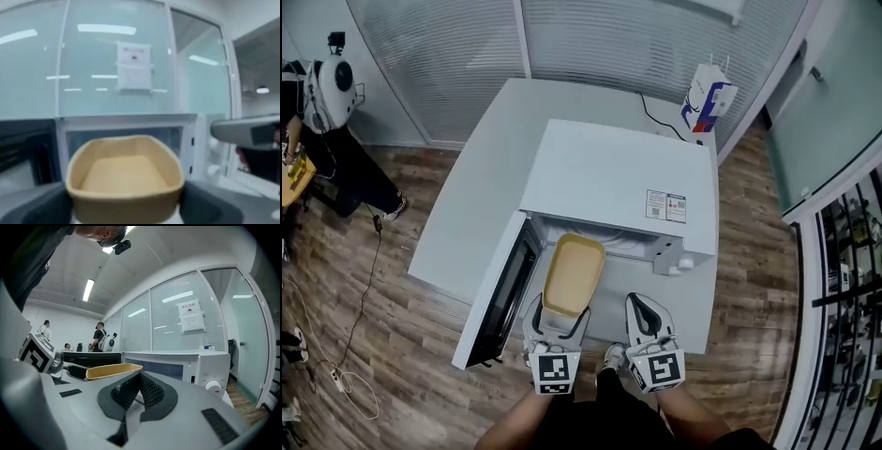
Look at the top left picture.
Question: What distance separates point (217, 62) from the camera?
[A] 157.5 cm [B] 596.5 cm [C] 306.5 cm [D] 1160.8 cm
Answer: A

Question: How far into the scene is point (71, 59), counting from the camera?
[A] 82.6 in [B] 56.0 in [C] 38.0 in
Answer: C

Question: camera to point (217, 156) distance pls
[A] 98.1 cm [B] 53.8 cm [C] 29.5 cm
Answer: C

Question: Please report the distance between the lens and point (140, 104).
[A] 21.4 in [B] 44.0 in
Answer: B

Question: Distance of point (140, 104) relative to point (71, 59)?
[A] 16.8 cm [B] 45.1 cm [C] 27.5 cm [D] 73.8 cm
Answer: D

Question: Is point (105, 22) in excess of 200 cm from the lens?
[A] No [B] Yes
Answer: A

